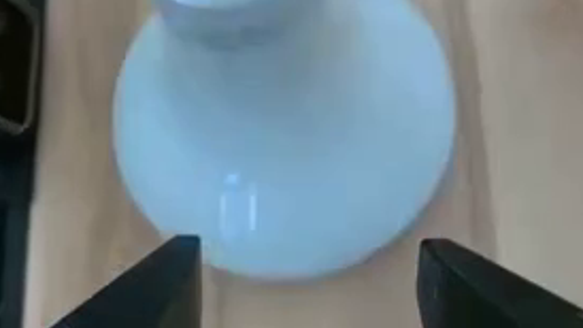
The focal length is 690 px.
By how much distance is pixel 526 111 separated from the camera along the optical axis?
19.6cm

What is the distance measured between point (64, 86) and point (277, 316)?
0.10 meters

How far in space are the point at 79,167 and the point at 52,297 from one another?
40mm

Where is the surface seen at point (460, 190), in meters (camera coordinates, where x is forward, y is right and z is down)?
(0.193, 0.046, 0.007)

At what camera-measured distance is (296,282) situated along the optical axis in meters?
0.19

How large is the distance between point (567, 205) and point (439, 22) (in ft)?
0.21

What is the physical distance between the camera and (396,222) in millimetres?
181

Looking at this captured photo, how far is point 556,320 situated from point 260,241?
0.11 meters

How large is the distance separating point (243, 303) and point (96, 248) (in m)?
0.05

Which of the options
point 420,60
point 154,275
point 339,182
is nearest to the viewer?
point 154,275

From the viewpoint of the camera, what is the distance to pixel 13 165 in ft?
0.69

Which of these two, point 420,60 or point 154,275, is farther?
point 420,60

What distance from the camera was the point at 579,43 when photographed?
0.20 meters

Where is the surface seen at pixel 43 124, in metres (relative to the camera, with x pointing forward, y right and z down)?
(0.214, -0.079, -0.013)

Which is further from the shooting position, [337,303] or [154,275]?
[337,303]

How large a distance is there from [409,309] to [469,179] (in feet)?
0.13

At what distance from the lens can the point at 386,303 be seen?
0.620 ft

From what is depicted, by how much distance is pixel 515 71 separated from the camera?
0.20 metres

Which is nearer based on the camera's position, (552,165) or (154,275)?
(154,275)

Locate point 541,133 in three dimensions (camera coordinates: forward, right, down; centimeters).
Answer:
(19.4, 6.8, -0.9)

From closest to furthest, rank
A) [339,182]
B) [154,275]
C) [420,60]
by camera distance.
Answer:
[154,275] → [339,182] → [420,60]

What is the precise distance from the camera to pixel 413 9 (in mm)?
203

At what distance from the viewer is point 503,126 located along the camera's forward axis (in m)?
0.20
